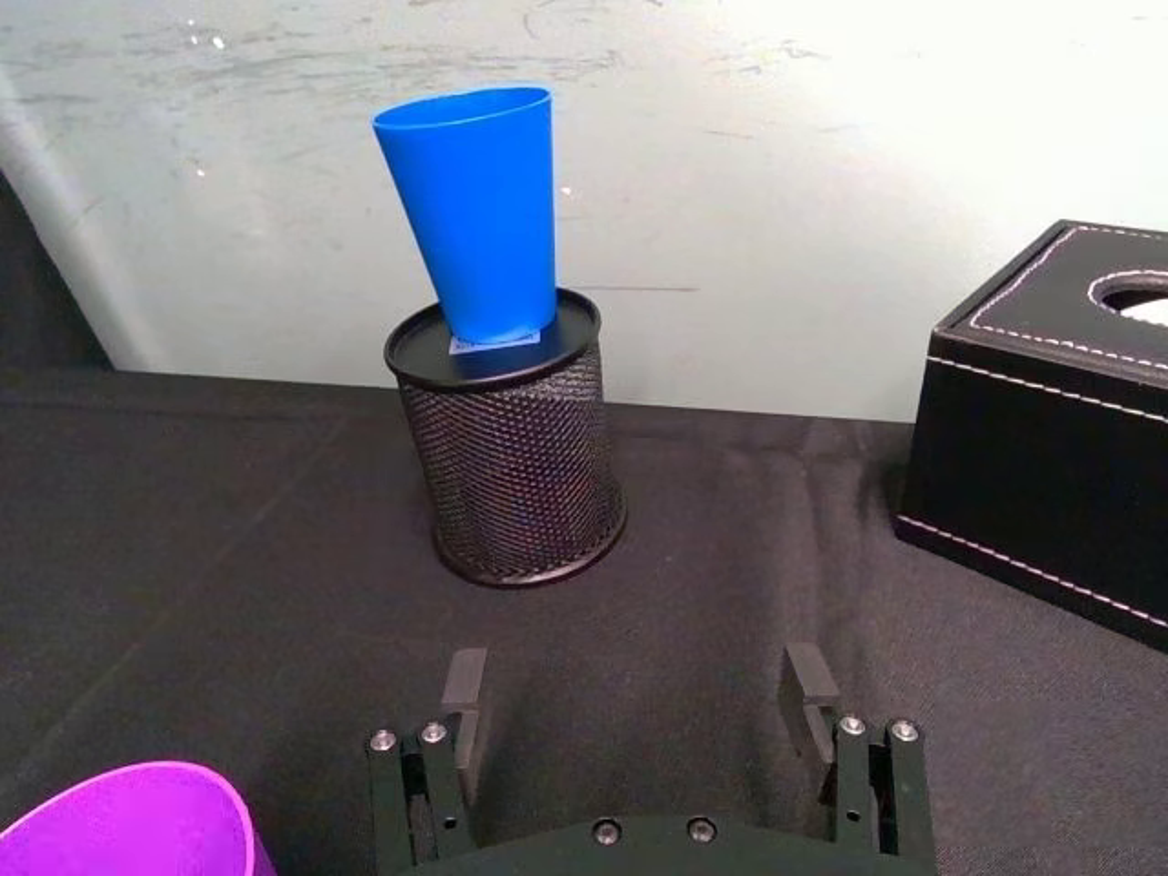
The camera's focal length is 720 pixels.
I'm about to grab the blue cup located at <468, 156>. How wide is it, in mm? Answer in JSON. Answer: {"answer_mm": 50}
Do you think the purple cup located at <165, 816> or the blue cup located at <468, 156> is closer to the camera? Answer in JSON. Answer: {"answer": "purple cup"}
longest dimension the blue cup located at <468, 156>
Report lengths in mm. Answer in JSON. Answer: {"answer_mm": 94}
